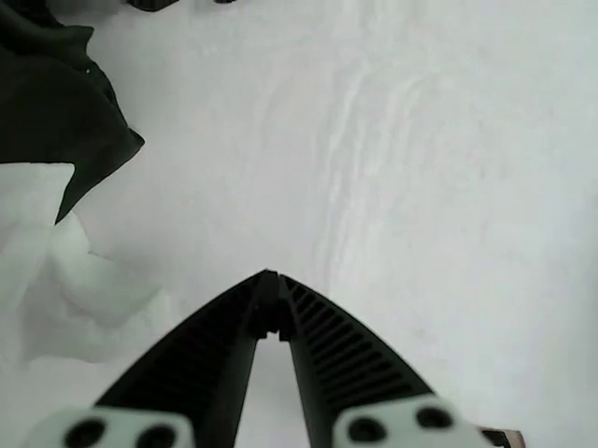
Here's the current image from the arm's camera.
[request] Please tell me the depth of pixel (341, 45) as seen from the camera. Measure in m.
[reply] 0.177 meters.
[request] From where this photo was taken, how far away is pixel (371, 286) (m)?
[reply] 0.225 meters.
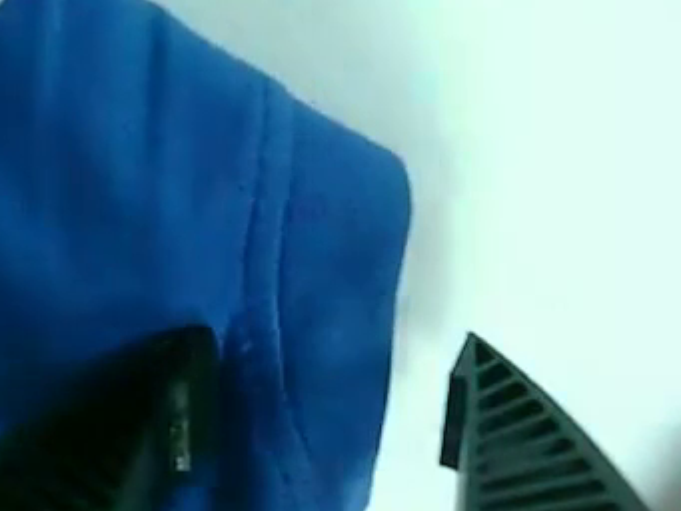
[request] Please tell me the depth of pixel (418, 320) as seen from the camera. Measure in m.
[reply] 0.131 meters.
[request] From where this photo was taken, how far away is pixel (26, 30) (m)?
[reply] 0.107 meters.
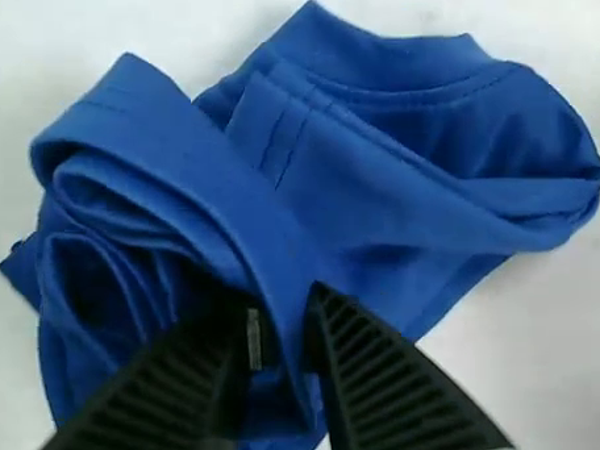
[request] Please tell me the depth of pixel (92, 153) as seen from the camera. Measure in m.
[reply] 0.116 meters.
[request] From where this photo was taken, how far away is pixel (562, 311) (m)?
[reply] 0.216 meters.
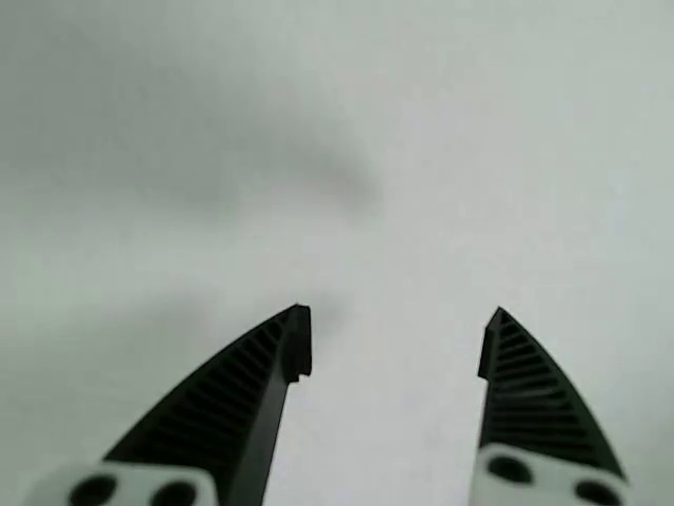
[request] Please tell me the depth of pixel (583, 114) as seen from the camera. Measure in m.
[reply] 0.174 meters.
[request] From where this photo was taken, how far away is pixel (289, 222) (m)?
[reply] 0.164 meters.
